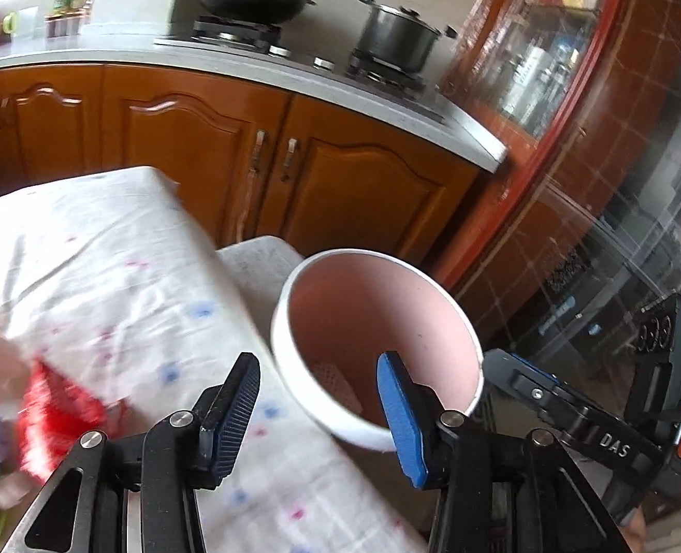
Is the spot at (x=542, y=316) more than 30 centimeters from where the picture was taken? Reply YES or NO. YES
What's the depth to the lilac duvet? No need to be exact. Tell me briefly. I can't answer that: there isn't a lilac duvet in the photo.
